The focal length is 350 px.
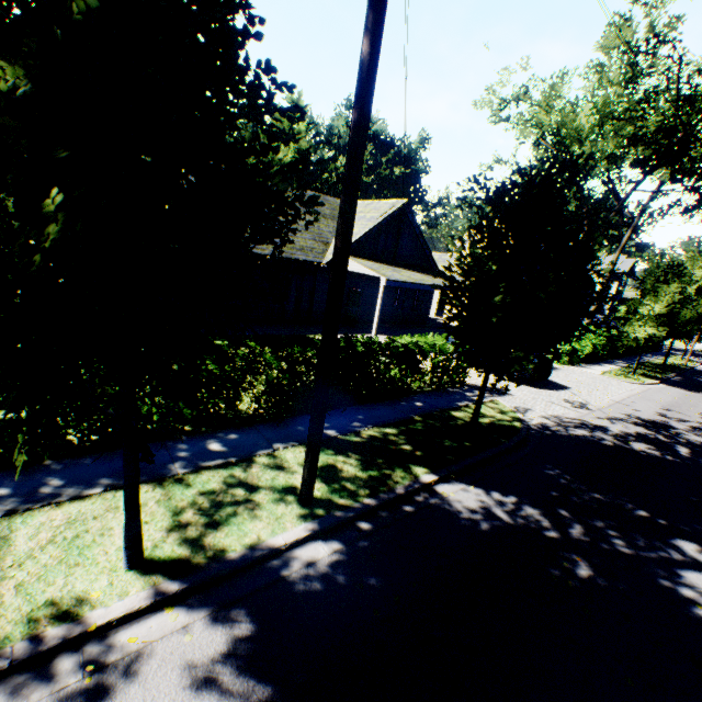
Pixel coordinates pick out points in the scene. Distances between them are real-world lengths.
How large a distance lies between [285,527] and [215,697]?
1.99 m

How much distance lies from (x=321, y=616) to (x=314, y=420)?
7.59 feet

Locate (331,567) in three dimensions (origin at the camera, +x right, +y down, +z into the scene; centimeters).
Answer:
(-25, 286, 463)

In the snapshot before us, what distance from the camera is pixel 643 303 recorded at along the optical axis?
18297 millimetres

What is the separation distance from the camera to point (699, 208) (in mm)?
18438

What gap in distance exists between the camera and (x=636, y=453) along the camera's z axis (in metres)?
9.65

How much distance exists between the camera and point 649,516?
6887mm

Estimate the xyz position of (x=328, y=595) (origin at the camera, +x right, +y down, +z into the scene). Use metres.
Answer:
(-0.27, 2.95, 4.25)

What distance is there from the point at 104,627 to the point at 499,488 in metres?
6.46

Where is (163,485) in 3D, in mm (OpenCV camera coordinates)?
(-2905, 2088, 5453)

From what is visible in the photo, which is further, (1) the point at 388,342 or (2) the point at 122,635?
(1) the point at 388,342

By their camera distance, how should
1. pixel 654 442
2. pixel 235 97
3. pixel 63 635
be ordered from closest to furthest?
pixel 235 97, pixel 63 635, pixel 654 442

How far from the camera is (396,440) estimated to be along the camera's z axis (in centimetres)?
804

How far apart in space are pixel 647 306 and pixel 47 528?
24106mm

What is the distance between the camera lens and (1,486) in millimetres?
4934

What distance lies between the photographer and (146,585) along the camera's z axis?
390 cm

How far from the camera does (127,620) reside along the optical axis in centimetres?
362

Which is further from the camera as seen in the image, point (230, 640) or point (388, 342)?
point (388, 342)

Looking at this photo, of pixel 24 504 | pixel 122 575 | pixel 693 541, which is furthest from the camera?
pixel 693 541

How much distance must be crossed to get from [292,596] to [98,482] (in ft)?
11.3

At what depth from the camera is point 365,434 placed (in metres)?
8.06

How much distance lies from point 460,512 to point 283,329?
13210 mm

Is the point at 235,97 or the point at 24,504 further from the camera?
the point at 24,504
